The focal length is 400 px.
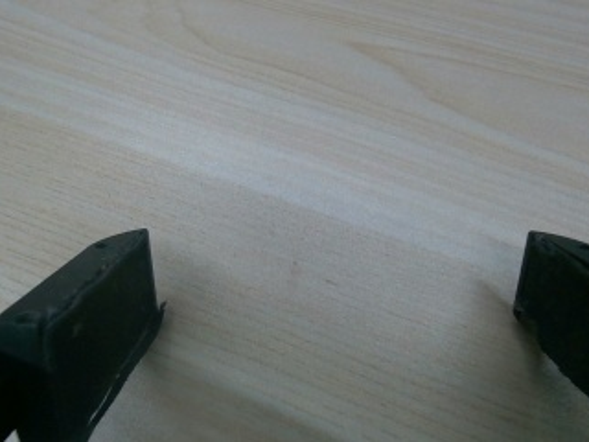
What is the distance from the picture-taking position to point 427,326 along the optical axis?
0.332ft

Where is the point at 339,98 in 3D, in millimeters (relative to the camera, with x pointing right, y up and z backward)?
(16, 42, -137)

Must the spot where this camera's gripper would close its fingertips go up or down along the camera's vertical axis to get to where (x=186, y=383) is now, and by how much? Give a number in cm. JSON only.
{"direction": "down", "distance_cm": 3.1}

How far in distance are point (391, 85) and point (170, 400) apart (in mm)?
119

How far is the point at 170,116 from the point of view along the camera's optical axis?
13.4 cm

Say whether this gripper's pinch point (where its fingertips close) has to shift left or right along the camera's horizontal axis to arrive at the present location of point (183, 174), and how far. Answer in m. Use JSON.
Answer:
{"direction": "left", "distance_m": 0.044}

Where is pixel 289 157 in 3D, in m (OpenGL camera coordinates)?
(-0.001, 0.020, -0.126)

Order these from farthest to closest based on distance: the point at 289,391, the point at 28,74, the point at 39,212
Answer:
1. the point at 28,74
2. the point at 39,212
3. the point at 289,391

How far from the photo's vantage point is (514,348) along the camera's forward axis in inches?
3.89

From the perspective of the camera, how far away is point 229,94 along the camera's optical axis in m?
0.138

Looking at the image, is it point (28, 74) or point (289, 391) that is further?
point (28, 74)

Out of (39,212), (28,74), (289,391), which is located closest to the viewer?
(289,391)

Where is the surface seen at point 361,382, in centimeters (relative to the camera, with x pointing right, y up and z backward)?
(1.6, -3.9, -9.5)

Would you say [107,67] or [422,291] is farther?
[107,67]

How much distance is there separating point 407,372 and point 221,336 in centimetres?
4.7

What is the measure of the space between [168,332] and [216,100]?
0.256 feet

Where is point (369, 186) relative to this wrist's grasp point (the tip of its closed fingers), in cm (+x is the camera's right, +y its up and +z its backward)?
(1.2, 1.9, -0.8)

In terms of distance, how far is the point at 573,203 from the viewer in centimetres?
11.8

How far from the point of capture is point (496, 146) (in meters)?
0.127

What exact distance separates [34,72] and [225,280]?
0.356 ft

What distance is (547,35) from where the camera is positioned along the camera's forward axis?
0.496ft

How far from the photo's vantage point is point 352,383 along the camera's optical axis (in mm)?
95

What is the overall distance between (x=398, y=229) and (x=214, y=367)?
6.2 centimetres

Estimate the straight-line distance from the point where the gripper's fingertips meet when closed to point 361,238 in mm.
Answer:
10

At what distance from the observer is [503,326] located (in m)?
0.101

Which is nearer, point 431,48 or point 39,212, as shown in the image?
point 39,212

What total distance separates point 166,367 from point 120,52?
11.5 centimetres
